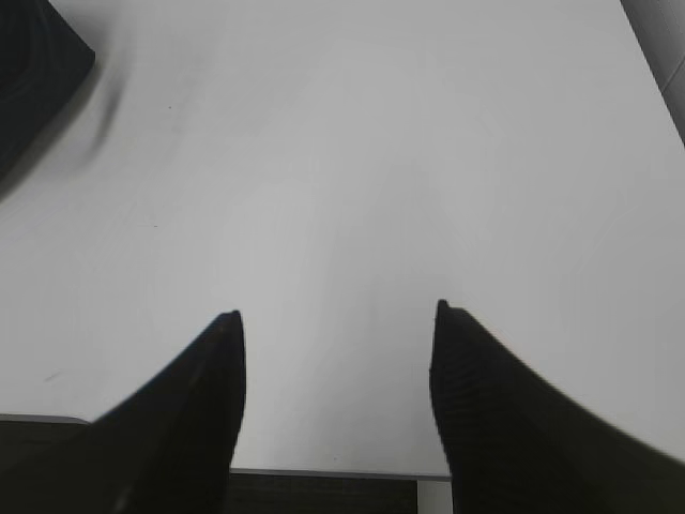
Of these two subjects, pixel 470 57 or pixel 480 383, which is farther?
pixel 470 57

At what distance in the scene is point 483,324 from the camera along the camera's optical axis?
1.173ft

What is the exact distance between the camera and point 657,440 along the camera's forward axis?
318mm

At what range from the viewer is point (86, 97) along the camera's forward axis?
1.542ft

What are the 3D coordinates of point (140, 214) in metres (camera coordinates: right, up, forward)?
(-0.156, 0.017, 0.402)

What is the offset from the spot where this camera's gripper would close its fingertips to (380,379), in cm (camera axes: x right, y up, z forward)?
(2.4, -6.5, 21.4)

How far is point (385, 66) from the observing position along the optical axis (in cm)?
50.2

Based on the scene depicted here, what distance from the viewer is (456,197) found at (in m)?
0.417

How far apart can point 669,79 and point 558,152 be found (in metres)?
0.202

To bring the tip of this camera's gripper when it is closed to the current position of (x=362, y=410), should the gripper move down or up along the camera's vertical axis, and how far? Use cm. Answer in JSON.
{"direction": "down", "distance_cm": 8.2}

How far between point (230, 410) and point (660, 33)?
24.59 inches

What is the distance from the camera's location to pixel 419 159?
43.9 centimetres

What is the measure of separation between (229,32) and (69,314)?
31.3cm

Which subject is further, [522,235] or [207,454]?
[522,235]

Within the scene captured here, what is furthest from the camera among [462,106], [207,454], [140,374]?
[462,106]

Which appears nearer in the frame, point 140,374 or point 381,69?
point 140,374

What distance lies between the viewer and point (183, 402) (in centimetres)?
8.1

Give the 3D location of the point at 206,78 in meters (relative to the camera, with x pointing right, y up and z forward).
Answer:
(-0.128, 0.147, 0.488)

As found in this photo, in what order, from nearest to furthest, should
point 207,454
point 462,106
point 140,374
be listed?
point 207,454, point 140,374, point 462,106

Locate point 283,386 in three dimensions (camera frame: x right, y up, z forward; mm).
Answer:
(-39, -94, 332)

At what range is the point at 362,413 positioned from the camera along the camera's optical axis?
324 mm

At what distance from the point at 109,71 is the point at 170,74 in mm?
56

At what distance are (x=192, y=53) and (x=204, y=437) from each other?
0.484 metres

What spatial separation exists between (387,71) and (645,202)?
9.80 inches

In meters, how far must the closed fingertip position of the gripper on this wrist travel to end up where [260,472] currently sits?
0.221

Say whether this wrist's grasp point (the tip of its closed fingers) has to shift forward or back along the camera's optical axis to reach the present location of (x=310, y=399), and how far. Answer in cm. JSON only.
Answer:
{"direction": "forward", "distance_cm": 20.6}

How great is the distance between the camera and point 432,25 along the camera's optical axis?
53.7cm
